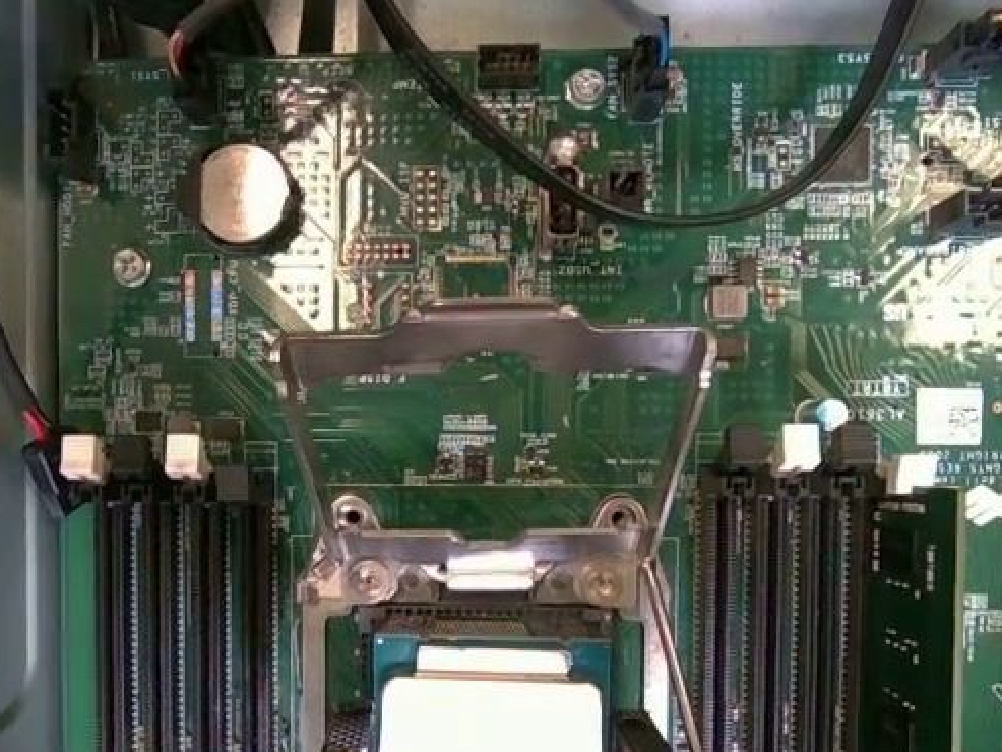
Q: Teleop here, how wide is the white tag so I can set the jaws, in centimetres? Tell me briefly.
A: I'd estimate 1.4 cm.
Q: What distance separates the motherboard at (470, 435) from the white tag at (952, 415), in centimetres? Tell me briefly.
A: My estimate is 9.8 cm.
